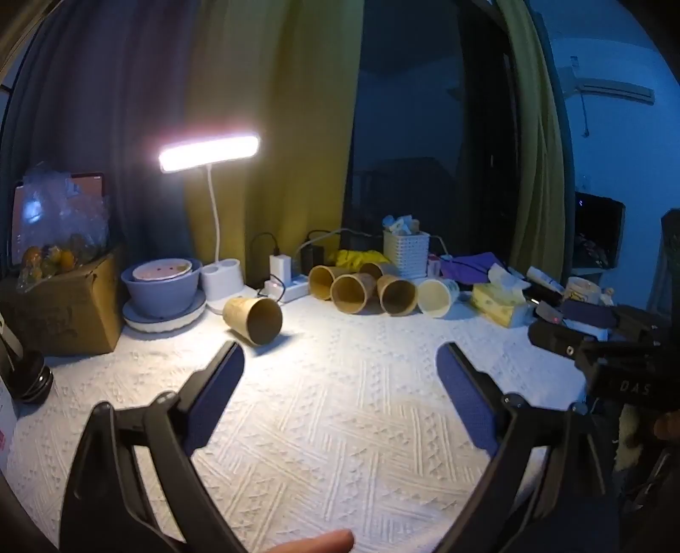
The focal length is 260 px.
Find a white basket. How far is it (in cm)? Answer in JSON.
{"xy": [407, 252], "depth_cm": 64.2}
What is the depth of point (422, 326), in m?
0.441
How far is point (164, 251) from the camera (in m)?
0.454
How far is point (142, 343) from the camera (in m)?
0.324
